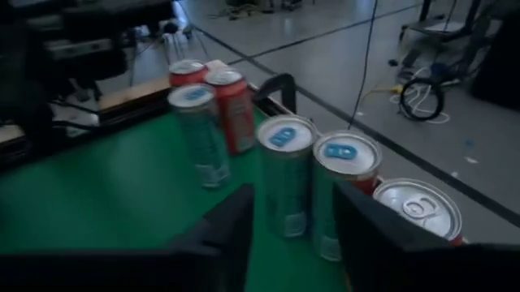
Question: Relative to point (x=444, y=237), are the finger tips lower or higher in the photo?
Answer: higher

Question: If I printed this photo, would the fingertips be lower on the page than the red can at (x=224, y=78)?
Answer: yes

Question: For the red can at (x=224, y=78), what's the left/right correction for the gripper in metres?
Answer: 0.062 meters to the left

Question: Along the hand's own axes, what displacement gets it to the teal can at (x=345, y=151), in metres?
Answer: 0.055 meters to the right, 0.021 meters down, 0.101 meters forward

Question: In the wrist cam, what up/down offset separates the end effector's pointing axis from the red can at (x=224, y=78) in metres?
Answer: 0.018 meters up

